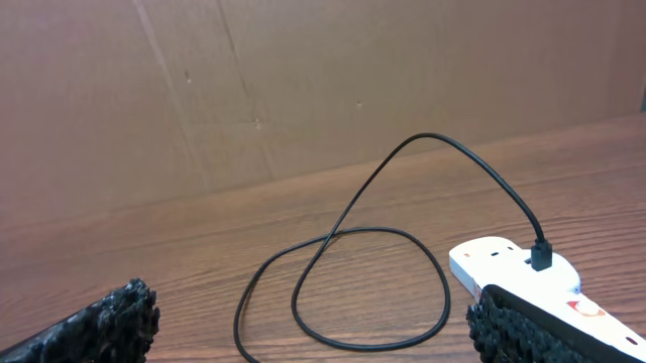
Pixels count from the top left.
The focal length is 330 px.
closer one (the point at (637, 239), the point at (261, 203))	the point at (637, 239)
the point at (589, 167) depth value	44.5 cm
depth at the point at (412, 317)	30.0 cm
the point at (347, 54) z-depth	55.2 cm
